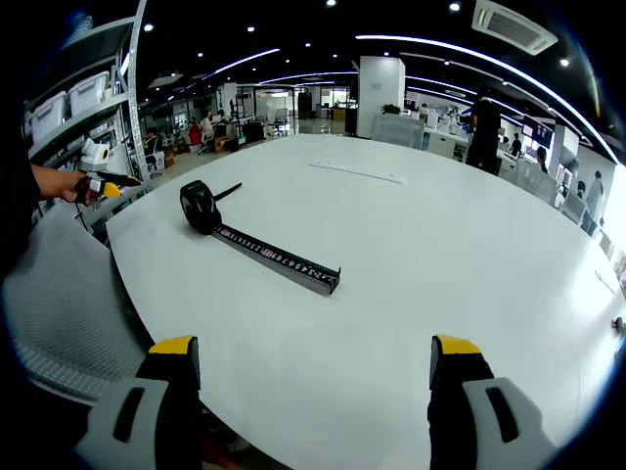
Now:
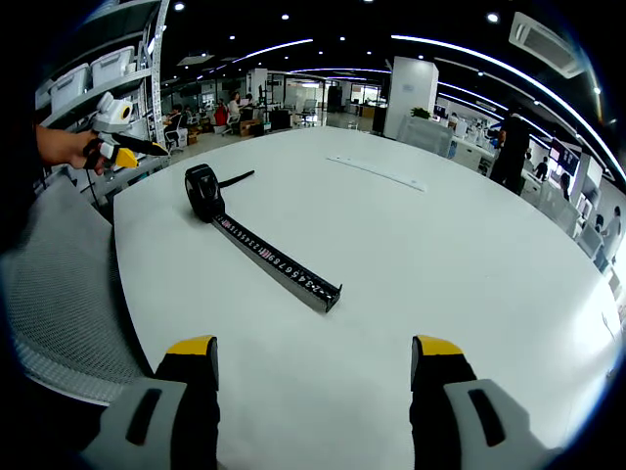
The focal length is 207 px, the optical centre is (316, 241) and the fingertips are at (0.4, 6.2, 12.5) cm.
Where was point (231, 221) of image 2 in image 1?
[230, 230]
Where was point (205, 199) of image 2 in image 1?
[203, 212]
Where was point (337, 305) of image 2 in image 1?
[339, 286]
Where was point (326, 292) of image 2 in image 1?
[328, 277]
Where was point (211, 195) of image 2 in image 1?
[208, 208]
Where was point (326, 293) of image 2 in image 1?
[327, 277]
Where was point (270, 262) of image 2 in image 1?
[273, 260]
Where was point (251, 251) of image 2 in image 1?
[254, 252]
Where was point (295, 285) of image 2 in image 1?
[299, 275]
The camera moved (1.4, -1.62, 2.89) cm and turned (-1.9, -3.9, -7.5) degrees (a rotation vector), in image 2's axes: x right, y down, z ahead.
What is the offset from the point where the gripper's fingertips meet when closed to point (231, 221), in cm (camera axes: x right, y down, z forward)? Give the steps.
In image 1: (230, 230)
Lens distortion: small
Corrected for the turn = (230, 230) rotated by (1.9, 3.9, 7.5) degrees = (248, 213)
Disparity in x = 248 - 231 = 17 px
Pixels from centre = 248 - 316 = -68 px
Depth = (focal length · move right - pixels from centre · move ahead) / disparity = (207 · 1.4 - (-68) · 2.89) / 17 = (289.8 - (-196.52)) / 17 = 486.32 / 17 = 28.6 cm
Right of the camera ≈ -12.6 cm
Down from the camera ≈ -3.0 cm
From the fingertips = (right, down, depth) - fingertips = (-12.6, -3.0, 28.6) - (0.4, 6.2, 12.5) = (-13.0, -9.2, 16.1) cm
Between the fingers? no
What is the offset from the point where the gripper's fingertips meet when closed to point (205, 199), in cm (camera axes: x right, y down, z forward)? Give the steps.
In image 1: (203, 212)
Lens distortion: noticeable, but triangulation still works here
Corrected for the turn = (203, 212) rotated by (1.9, 3.9, 7.5) degrees = (225, 193)
Disparity in x = 225 - 205 = 20 px
Pixels from centre = 225 - 316 = -91 px
Depth = (focal length · move right - pixels from centre · move ahead) / disparity = (207 · 1.4 - (-91) · 2.89) / 20 = (289.8 - (-262.99)) / 20 = 552.79 / 20 = 27.6 cm
Right of the camera ≈ -16.8 cm
Down from the camera ≈ -6.4 cm
From the fingertips = (right, down, depth) - fingertips = (-16.8, -6.4, 27.6) - (0.4, 6.2, 12.5) = (-17.2, -12.6, 15.1) cm
Between the fingers? no
